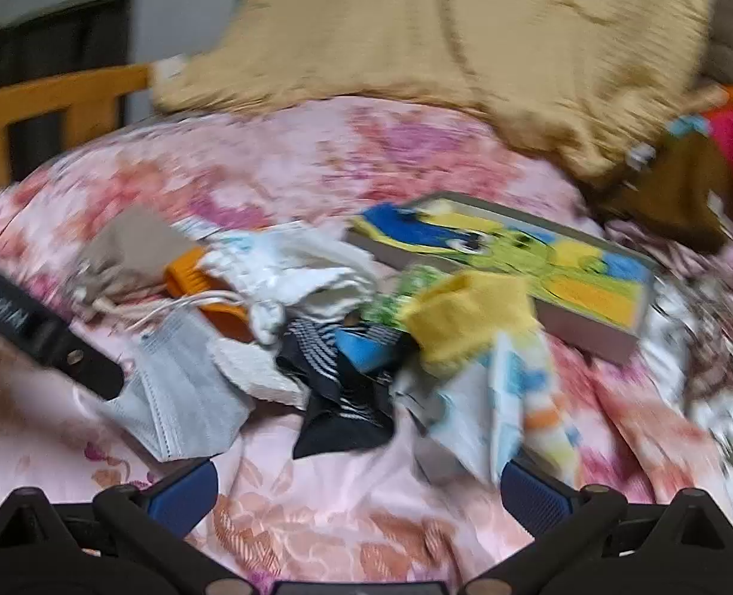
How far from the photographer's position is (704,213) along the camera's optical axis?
1.518 ft

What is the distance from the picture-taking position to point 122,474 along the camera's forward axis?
0.618 ft

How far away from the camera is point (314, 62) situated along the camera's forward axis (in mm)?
895

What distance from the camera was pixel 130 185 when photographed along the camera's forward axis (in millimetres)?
449

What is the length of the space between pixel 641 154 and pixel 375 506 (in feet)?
2.302

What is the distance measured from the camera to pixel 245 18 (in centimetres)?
103.9

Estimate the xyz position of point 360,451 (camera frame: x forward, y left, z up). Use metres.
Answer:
(0.266, 0.003, -0.096)

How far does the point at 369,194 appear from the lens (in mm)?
720

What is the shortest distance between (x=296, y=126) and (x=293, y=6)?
0.509m

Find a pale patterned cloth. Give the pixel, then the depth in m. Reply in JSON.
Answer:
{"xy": [497, 407], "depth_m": 0.198}

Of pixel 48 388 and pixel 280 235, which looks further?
pixel 280 235

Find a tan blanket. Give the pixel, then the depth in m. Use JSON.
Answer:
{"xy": [444, 41], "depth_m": 0.886}

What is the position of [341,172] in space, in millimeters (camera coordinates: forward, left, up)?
(744, 42, 216)

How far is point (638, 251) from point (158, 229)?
0.640 m

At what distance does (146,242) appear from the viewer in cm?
36.8

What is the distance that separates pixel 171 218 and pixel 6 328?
38.4 cm

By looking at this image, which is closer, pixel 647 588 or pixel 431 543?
pixel 647 588

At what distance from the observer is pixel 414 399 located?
292mm

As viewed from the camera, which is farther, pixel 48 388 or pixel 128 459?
pixel 48 388

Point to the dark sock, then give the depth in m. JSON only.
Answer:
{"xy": [342, 393], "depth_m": 0.283}
